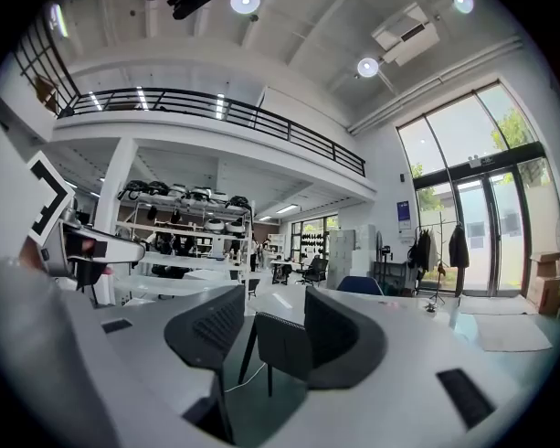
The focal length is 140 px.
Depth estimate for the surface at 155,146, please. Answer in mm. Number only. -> 1497
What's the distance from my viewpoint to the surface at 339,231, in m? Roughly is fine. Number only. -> 4.03
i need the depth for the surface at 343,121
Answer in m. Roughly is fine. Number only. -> 3.59
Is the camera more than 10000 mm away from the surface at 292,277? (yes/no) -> no
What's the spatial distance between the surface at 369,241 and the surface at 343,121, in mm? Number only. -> 3791
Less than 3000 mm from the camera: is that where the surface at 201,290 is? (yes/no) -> yes
